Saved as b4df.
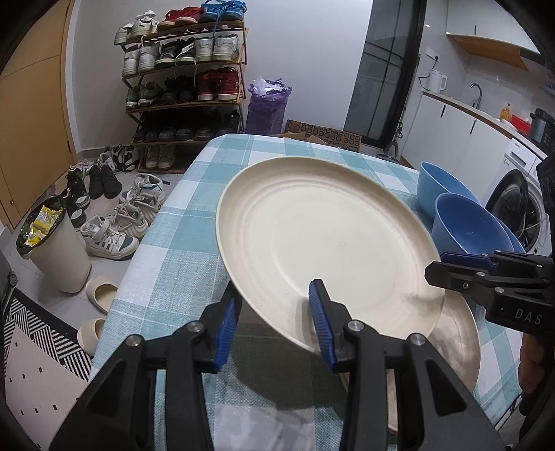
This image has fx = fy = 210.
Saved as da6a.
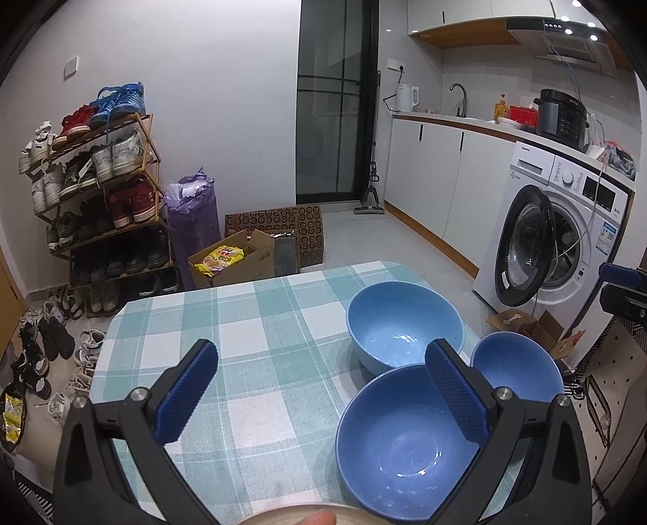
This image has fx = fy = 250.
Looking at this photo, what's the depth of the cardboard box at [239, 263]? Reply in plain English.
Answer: Looking through the camera, the cardboard box at [239, 263] is about 84.9 centimetres away.
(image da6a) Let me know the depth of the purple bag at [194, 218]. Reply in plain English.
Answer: Looking through the camera, the purple bag at [194, 218] is about 80.9 centimetres away.
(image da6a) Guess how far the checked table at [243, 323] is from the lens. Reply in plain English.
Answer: The distance between the camera and the checked table at [243, 323] comes out to 41.2 centimetres.
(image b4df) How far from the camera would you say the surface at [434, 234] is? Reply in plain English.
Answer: The camera is separated from the surface at [434, 234] by 24.3 centimetres.
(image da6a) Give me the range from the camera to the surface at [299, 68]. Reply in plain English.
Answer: The surface at [299, 68] appears at a camera distance of 134.7 centimetres.
